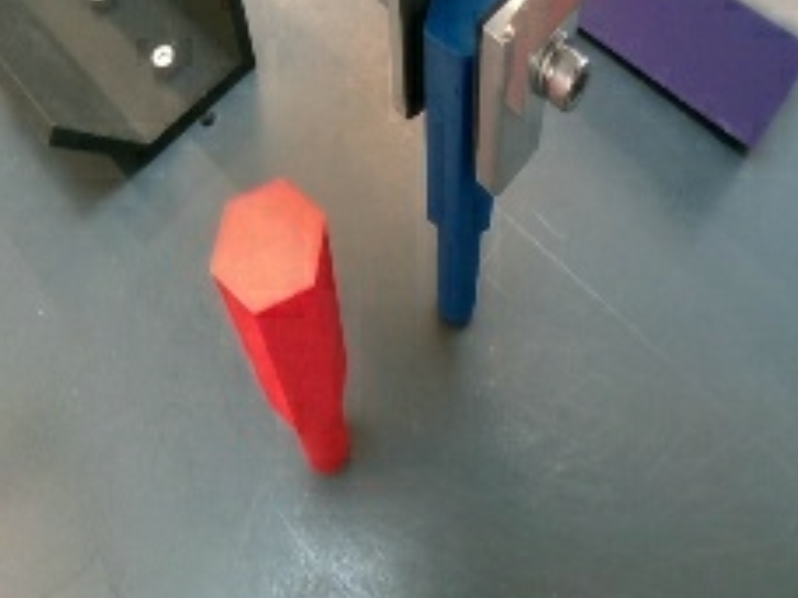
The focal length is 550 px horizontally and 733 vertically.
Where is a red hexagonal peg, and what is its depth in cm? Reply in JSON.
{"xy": [271, 264], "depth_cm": 10.2}
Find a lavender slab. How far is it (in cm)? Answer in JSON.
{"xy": [698, 43], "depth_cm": 23.7}
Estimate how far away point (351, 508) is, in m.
0.180
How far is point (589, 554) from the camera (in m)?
0.177
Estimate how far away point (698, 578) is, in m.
0.176
